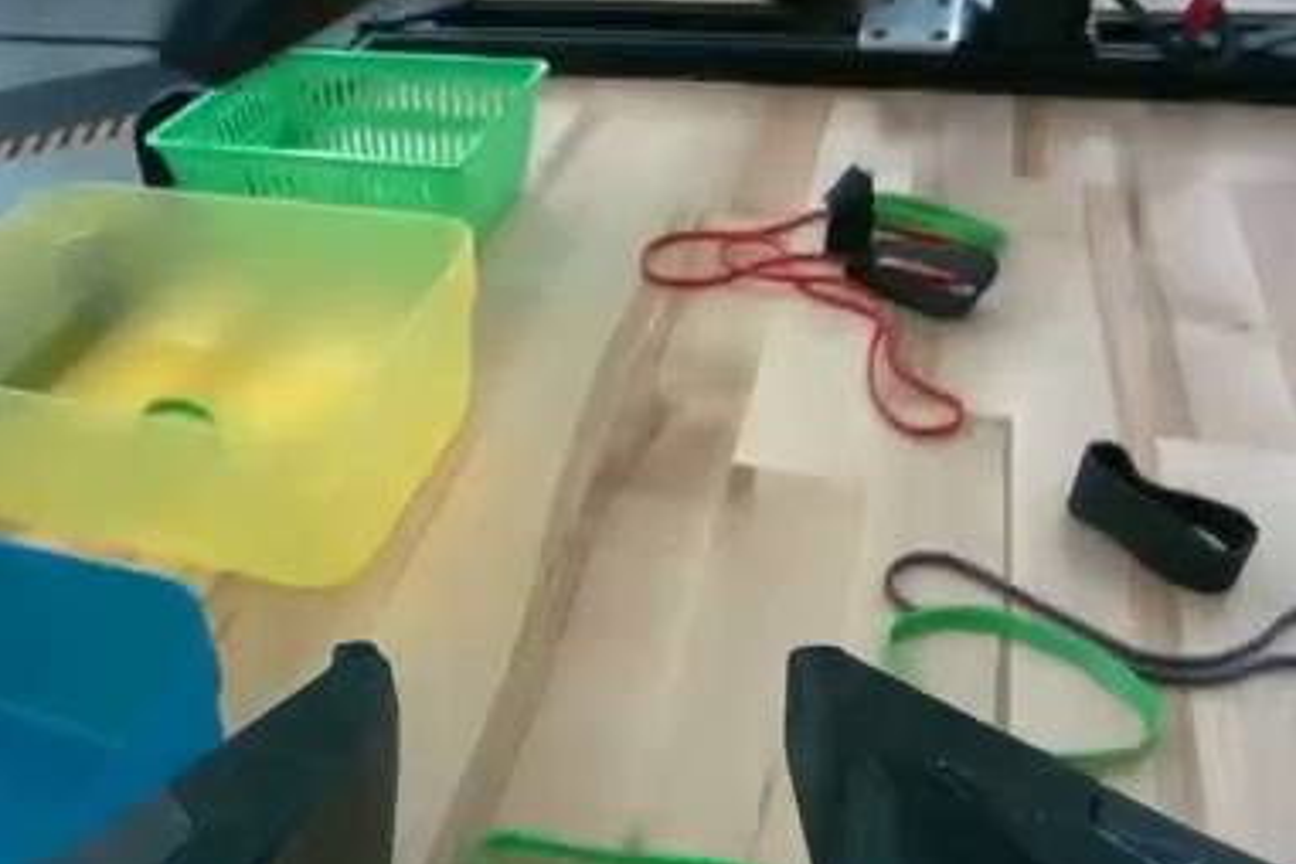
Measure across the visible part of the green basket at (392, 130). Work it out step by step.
Physical size ~ 15.4 cm
Opposite edges: (203, 98), (528, 152)
Size in the image = sqrt((528 - 203)**2 + (152 - 98)**2) = 329 px
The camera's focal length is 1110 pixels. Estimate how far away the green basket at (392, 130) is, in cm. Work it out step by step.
Distance = focal length * physical size / size in the image = 1110 * 15.4 / 329 = 52.0 cm
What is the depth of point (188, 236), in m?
0.422
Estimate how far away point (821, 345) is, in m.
0.414
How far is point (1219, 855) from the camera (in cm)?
6.5
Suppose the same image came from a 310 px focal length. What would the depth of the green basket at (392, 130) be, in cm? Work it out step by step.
Distance = focal length * physical size / size in the image = 310 * 15.4 / 329 = 14.5 cm
